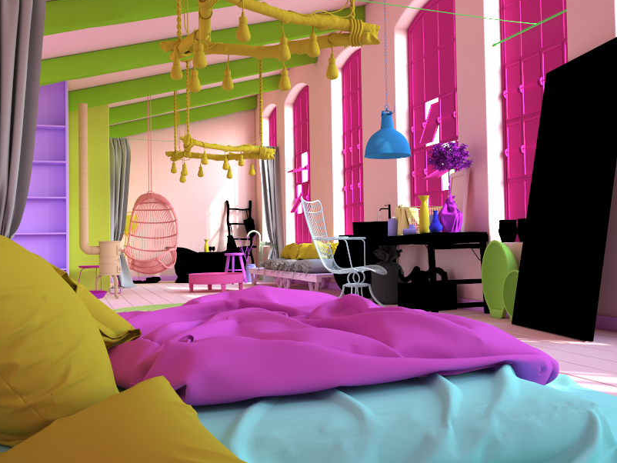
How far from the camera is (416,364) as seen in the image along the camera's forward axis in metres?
2.28

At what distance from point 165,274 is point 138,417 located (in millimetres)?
13559

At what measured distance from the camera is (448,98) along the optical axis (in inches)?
313

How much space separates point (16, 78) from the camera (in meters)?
4.73

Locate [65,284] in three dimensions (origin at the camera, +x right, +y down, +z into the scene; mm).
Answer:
(-724, 159, 2068)

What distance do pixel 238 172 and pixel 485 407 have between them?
1365cm

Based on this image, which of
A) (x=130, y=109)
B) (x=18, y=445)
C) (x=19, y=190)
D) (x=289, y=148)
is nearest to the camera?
(x=18, y=445)

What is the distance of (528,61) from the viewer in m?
6.52

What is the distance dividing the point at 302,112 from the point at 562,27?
7420 mm

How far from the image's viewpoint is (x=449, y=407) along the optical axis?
2.04m

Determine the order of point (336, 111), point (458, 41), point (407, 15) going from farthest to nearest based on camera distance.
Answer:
point (336, 111)
point (407, 15)
point (458, 41)

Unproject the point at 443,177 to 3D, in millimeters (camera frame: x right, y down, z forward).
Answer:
(3169, -1273, 15887)

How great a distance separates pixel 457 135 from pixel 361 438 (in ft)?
20.7

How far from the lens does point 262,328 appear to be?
265 centimetres

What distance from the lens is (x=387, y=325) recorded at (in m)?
2.50

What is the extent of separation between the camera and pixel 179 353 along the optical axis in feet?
6.73

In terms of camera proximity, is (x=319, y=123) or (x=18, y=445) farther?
(x=319, y=123)

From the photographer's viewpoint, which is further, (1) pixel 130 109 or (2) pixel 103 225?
(1) pixel 130 109

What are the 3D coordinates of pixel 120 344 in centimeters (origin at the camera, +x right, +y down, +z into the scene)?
(-72, 43, 264)

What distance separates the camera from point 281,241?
13.6 meters

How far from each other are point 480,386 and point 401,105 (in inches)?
272

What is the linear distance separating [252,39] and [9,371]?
7.99m

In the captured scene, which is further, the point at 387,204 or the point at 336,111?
the point at 336,111
